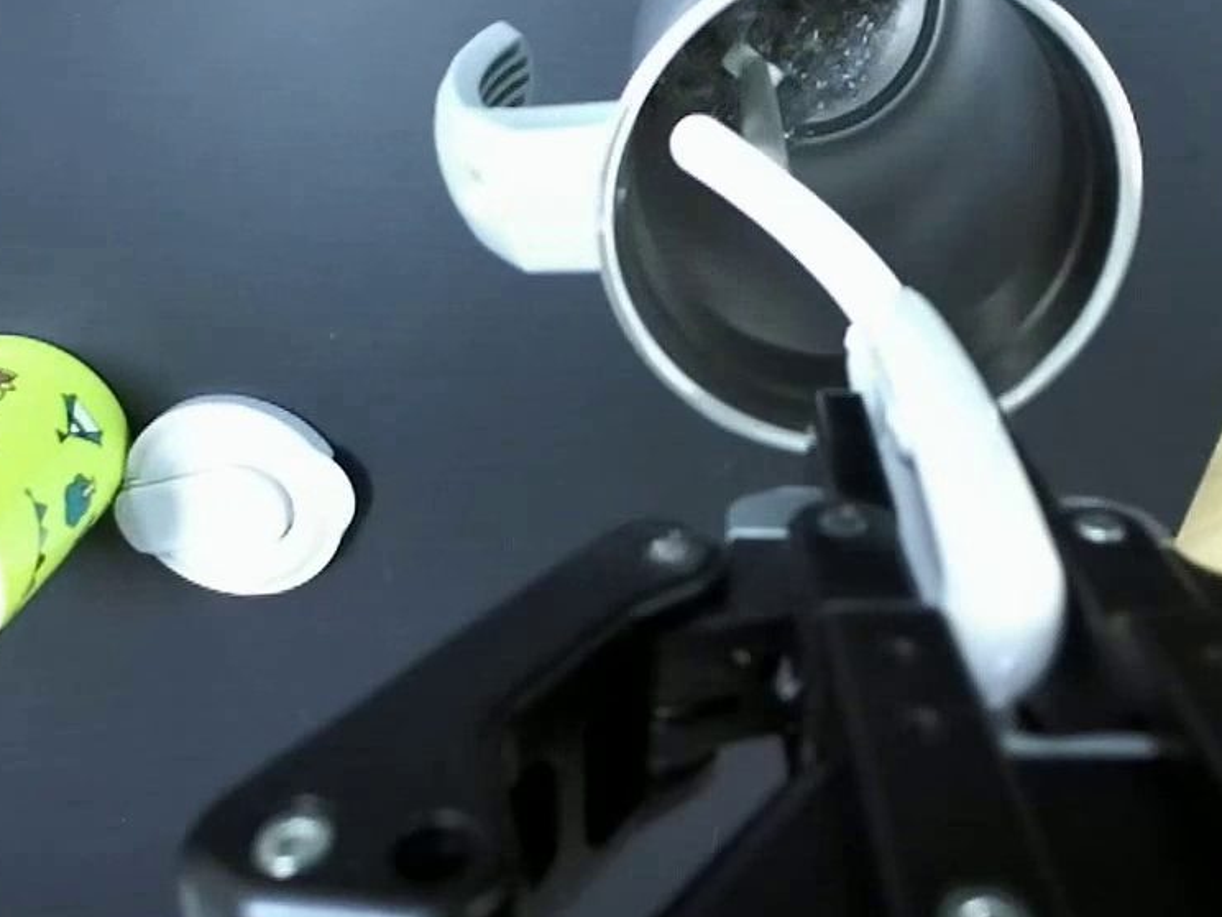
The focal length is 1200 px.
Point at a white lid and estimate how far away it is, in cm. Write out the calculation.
Pixel: (235, 502)
Edges: (137, 438), (334, 550)
Size in pixels = sqrt((334 - 137)^2 + (550 - 438)^2) = 227 px
Real size: about 8.6 cm
Distance = focal length * real size / size in pixels = 1200 * 8.6 / 227 = 45.5 cm
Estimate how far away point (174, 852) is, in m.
0.566
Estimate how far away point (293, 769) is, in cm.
9.0
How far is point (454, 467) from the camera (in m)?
0.475
